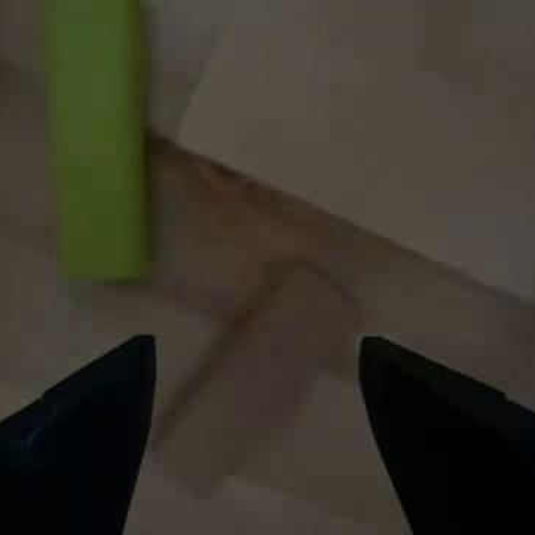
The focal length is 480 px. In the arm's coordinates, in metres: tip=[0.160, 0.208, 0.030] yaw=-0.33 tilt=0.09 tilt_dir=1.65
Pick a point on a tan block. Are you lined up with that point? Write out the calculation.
Tan block: pixel (266, 341)
Going straight down, the gripper lands at: (254, 291)
Offset right in the image ≈ 0.005 m
Offset up in the image ≈ -0.016 m
Image right, in the arm's axes = (cos(yaw), sin(yaw)) = (cos(-0.33), sin(-0.33)) = (0.946, -0.324)
Image up, in the arm's axes = (-sin(yaw), cos(yaw)) = (0.324, 0.946)
Move = offset right * image right + offset up * image up = 0.005 * (0.946, -0.324) + (-0.016) * (0.324, 0.946) = (0.000, -0.017) m
Target = tip + move = (0.160, 0.208) + (0.000, -0.017) = (0.160, 0.191) m
Length of the move = sqrt(0.000^2 + (-0.017)^2) = 0.017 m
Lined up (within 0.02 m)? 0.017 < 0.02, so yes
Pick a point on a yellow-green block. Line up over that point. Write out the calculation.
Yellow-green block: pixel (97, 141)
Going straight down, the gripper lands at: (254, 291)
Offset right in the image ≈ -0.043 m
Offset up in the image ≈ 0.045 m
Image right, in the arm's axes = (cos(yaw), sin(yaw)) = (cos(-0.33), sin(-0.33)) = (0.946, -0.324)
Image up, in the arm's axes = (-sin(yaw), cos(yaw)) = (0.324, 0.946)
Move = offset right * image right + offset up * image up = -0.043 * (0.946, -0.324) + 0.045 * (0.324, 0.946) = (-0.026, 0.057) m
Target = tip + move = (0.160, 0.208) + (-0.026, 0.057) = (0.134, 0.265) m
Length of the move = sqrt((-0.026)^2 + 0.057^2) = 0.063 m
Lined up before the move (within 0.02 m)? 0.063 >= 0.02, so no
